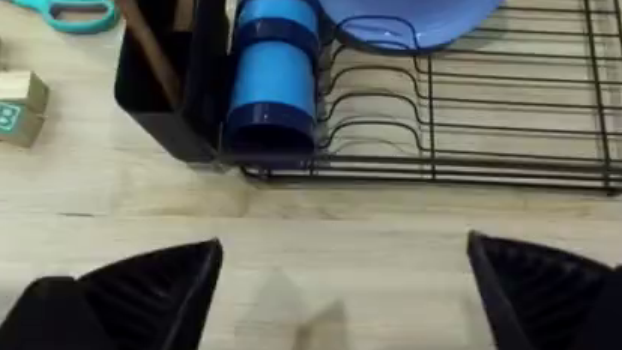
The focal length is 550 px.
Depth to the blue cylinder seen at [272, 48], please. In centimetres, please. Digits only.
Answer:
46.0
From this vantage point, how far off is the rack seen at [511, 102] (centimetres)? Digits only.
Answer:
53.3
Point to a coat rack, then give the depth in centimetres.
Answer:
coat rack not found
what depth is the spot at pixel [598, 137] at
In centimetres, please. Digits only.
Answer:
51.6
